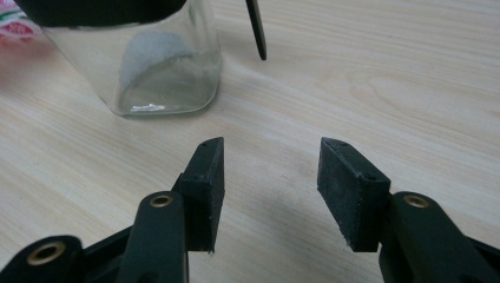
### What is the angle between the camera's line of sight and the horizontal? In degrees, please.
57 degrees.

